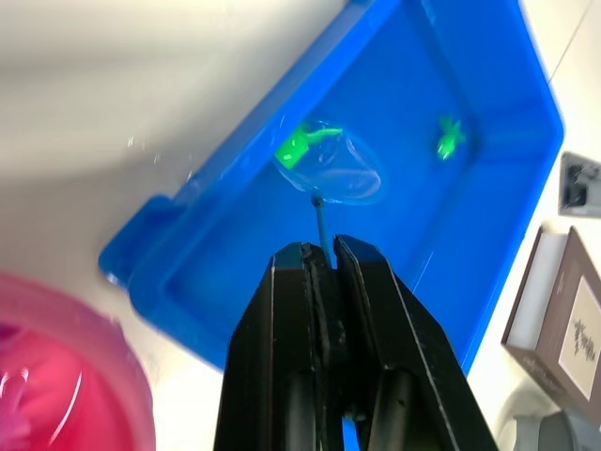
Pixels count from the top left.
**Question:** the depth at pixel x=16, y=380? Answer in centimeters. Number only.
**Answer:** 13.0

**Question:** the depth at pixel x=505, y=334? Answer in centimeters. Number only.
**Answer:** 37.3

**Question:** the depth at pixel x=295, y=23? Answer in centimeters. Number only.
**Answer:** 21.1

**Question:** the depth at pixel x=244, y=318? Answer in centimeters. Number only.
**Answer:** 6.5

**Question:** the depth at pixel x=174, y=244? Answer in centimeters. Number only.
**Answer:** 12.3

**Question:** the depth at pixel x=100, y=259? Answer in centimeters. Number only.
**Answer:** 15.2

